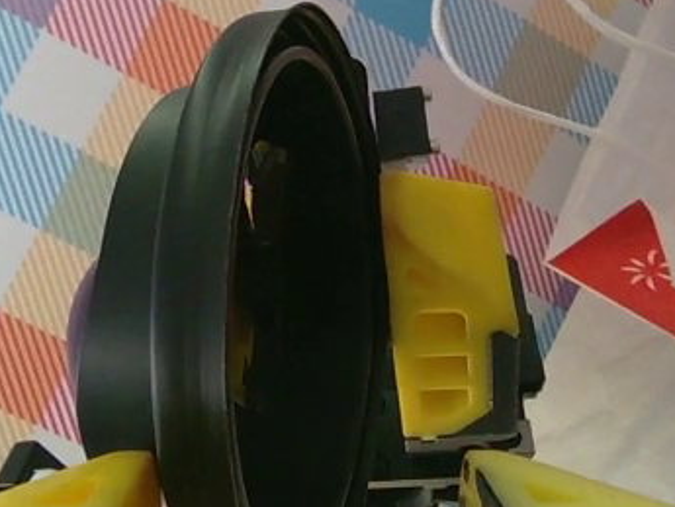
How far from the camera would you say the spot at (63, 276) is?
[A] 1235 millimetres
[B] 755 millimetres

B

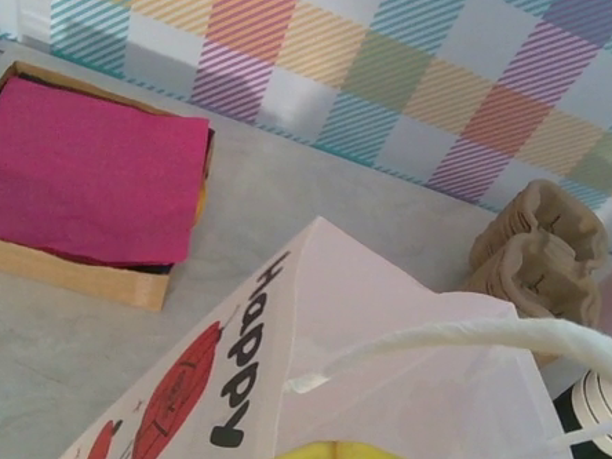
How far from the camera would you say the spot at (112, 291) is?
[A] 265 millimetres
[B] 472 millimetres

B

